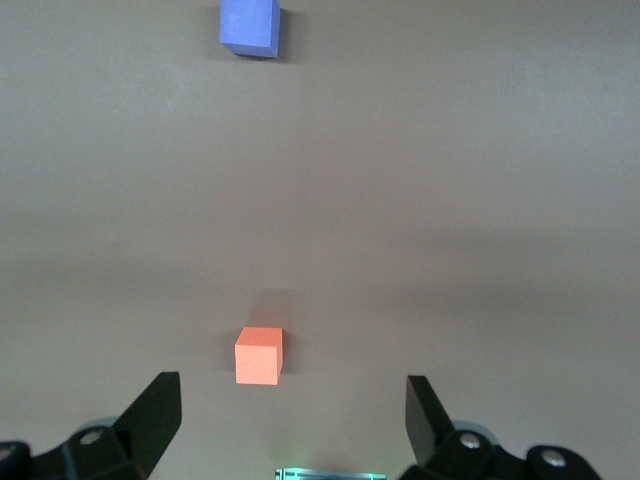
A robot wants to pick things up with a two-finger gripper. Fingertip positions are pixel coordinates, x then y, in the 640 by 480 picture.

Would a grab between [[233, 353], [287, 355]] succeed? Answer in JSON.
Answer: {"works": true}

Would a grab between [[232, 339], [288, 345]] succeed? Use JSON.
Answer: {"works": true}

